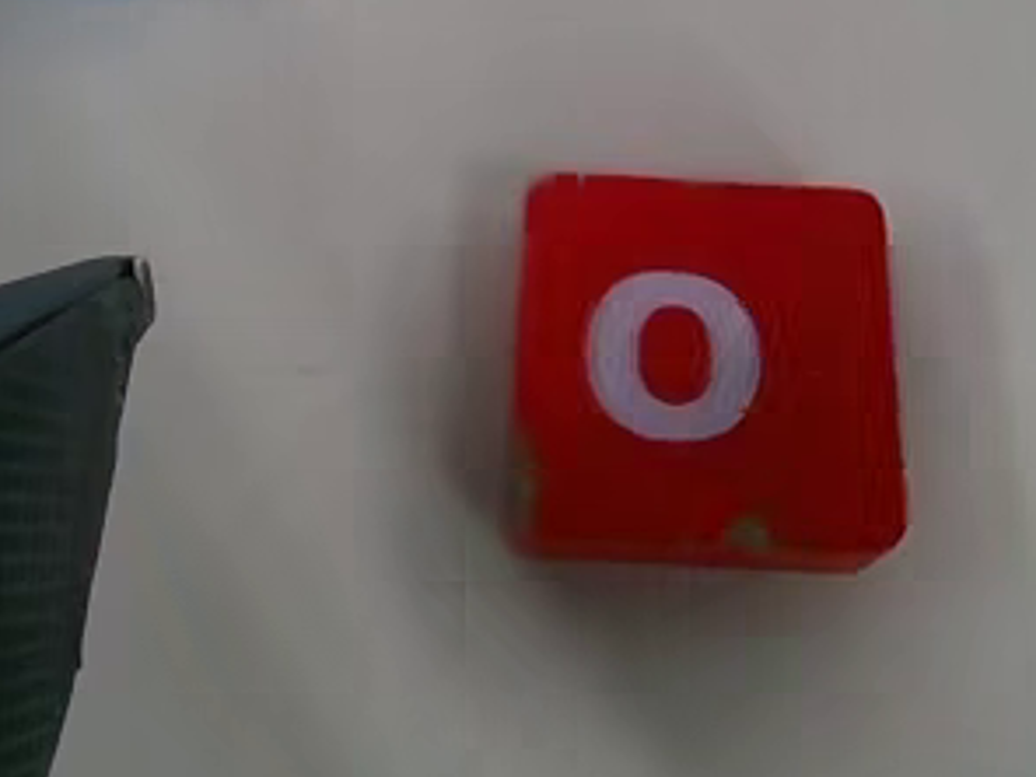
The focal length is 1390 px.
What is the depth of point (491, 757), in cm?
11.3
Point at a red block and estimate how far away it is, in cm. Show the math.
Location: (705, 348)
Edges: (520, 364), (894, 381)
Size in pixels = √((894 - 520)² + (381 - 364)²) = 374 px
Real size ≈ 3.1 cm
Distance = focal length · real size / size in pixels = 1390 · 3.1 / 374 = 11.5 cm
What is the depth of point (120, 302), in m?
0.097
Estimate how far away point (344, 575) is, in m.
0.118
